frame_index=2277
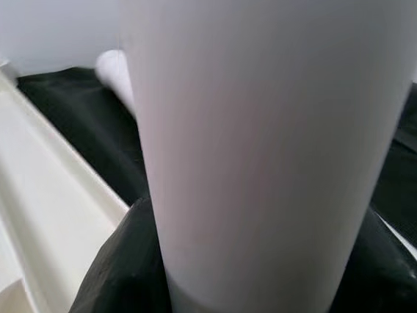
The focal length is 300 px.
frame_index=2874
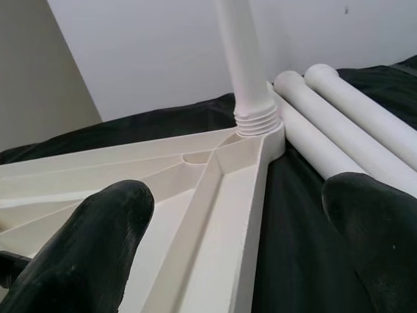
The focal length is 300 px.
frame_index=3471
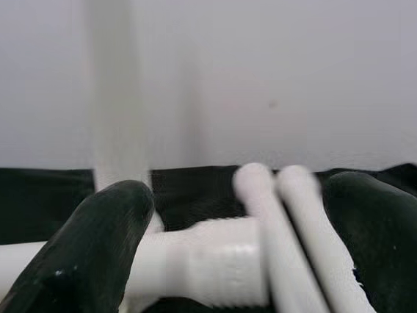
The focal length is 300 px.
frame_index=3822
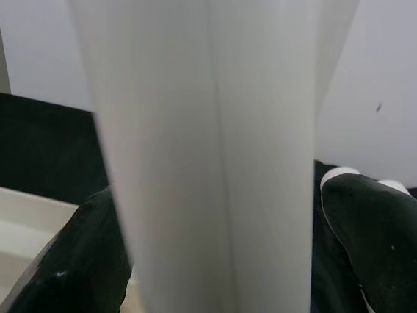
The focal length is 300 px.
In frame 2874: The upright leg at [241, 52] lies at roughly 31.3 centimetres from the camera.
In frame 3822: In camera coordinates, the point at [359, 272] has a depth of 7.5 centimetres.
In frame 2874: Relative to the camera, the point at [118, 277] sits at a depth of 7.4 centimetres.
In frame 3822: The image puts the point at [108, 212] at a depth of 7.4 centimetres.
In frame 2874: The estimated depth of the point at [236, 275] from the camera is 17.4 centimetres.
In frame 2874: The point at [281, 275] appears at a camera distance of 19.4 centimetres.
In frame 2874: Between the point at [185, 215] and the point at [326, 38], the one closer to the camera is the point at [185, 215].
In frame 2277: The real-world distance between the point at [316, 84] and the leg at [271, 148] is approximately 1.2 centimetres.
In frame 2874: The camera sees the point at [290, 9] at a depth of 49.1 centimetres.
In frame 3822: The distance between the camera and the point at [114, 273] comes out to 6.8 centimetres.
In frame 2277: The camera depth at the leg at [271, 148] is 4.9 centimetres.
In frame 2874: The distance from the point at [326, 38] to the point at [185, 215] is 41.6 centimetres.
